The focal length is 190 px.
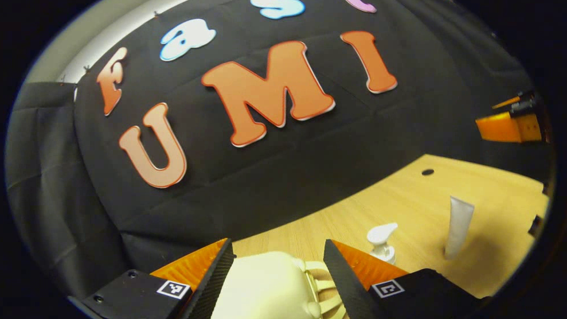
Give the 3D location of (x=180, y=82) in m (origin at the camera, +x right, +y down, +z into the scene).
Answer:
(-0.351, -0.308, 0.514)

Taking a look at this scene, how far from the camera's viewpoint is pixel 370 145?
617 millimetres

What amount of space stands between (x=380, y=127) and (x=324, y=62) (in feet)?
1.06

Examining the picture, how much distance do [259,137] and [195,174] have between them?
0.28m

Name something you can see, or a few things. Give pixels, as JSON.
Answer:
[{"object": "pump bottle", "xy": [383, 242]}, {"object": "cream case", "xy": [267, 307]}, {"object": "tube", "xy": [458, 228]}, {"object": "worktop", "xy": [426, 210]}]

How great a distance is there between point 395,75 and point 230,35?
2.022 feet

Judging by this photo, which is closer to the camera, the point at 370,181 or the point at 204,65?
the point at 204,65

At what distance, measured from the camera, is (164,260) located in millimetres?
641

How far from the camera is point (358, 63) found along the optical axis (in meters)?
0.53

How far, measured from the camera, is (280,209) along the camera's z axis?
0.67m

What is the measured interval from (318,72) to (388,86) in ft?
0.87

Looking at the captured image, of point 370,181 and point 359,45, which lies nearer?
point 359,45

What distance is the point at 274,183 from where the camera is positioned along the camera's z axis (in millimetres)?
638

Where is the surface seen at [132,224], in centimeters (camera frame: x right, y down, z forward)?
(-73.5, 34.8, 61.0)

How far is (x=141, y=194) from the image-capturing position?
0.59 m

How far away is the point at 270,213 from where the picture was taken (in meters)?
0.67

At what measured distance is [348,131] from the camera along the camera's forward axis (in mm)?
604
